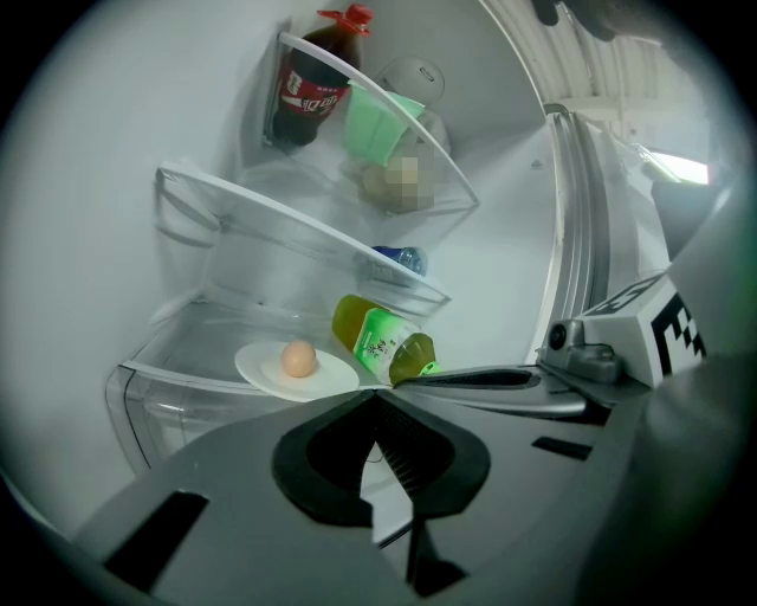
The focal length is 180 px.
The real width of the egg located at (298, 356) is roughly 40 millimetres.
